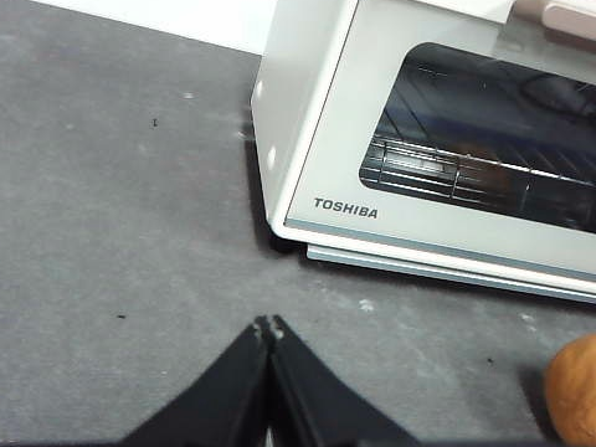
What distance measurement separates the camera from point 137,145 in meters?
0.439

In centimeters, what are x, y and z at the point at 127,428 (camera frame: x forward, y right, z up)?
(23.5, -7.2, -8.7)

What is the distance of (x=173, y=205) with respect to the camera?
1.261ft

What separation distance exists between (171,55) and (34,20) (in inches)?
5.94

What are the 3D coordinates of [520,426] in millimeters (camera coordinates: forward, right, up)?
(308, 118, -108)

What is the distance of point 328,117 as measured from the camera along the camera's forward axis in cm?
30.5

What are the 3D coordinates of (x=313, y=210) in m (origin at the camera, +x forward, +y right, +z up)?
(0.338, 0.009, 0.008)

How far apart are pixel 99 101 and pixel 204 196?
16.0 centimetres

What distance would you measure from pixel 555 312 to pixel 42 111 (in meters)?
0.417

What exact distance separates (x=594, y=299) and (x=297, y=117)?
0.248m

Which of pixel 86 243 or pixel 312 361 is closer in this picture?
pixel 312 361

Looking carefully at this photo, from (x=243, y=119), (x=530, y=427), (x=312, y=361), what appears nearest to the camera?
(x=312, y=361)

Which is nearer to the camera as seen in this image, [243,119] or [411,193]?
[411,193]

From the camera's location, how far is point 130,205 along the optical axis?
0.370 m

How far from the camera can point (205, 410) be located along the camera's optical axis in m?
0.086

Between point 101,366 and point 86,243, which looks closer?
point 101,366

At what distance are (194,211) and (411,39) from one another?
0.598 ft

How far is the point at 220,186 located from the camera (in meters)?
0.424

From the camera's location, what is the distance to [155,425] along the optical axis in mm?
82

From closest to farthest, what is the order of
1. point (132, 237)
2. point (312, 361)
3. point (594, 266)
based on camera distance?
point (312, 361) < point (132, 237) < point (594, 266)

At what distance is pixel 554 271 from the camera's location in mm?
390

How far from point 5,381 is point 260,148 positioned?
9.40 inches

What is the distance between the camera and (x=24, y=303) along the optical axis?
274 millimetres
